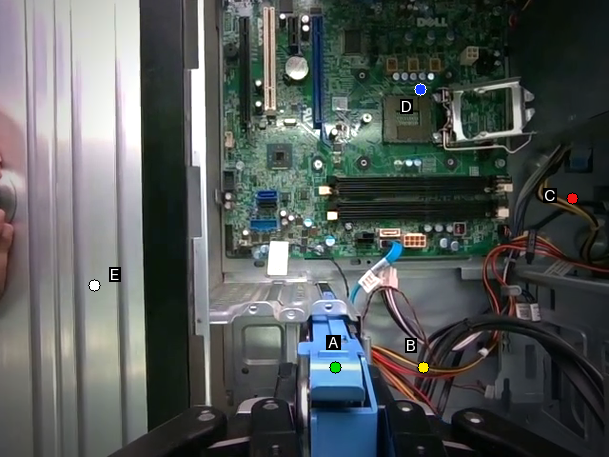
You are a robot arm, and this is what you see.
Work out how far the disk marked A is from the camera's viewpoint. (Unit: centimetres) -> 12.4 cm
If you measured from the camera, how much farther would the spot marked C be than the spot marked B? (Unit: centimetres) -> 7.1 cm
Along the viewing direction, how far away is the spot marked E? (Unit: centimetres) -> 33.6 cm
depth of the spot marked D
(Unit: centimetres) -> 32.3 cm
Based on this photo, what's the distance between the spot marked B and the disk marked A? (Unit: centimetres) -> 16.7 cm
